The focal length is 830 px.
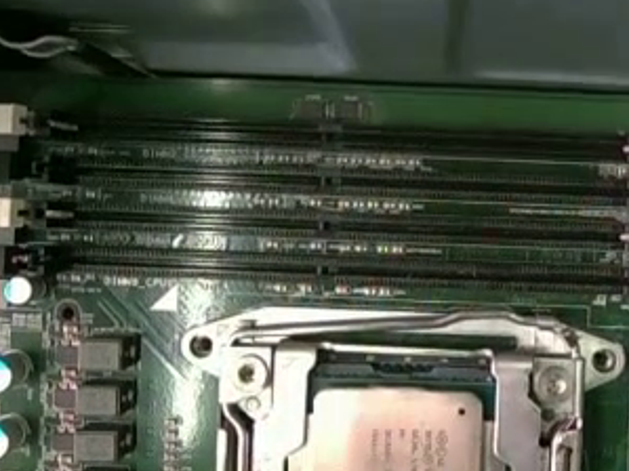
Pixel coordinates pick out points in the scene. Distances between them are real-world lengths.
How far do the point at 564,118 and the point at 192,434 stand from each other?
11.4 cm

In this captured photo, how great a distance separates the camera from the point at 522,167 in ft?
0.62

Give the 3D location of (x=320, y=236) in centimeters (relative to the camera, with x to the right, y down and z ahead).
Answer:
(0.2, 0.0, 19.6)

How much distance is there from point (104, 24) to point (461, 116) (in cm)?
8.0

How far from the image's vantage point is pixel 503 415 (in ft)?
0.61

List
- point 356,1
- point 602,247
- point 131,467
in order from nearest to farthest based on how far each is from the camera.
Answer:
point 356,1 → point 602,247 → point 131,467

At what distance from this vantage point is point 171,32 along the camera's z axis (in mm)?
178

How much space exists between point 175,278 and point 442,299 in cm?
6.3

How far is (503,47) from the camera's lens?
0.16m

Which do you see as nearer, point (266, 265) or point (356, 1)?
point (356, 1)

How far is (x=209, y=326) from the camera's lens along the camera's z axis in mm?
201

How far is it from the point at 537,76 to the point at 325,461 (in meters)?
0.10

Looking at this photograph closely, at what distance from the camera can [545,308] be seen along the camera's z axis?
0.19 m

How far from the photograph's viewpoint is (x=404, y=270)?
193 millimetres

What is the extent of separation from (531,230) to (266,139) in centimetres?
6.5

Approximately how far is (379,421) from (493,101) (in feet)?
0.26

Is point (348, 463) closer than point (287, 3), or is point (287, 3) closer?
point (287, 3)

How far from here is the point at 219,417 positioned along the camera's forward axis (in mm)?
201

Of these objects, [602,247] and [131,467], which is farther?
[131,467]

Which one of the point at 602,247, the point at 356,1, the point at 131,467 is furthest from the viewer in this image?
the point at 131,467

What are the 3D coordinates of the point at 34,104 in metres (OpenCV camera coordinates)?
(-0.065, -0.031, 0.207)

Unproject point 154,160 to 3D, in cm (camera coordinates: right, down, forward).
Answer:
(-3.7, -1.8, 20.2)

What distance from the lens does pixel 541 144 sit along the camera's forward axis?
0.613 ft
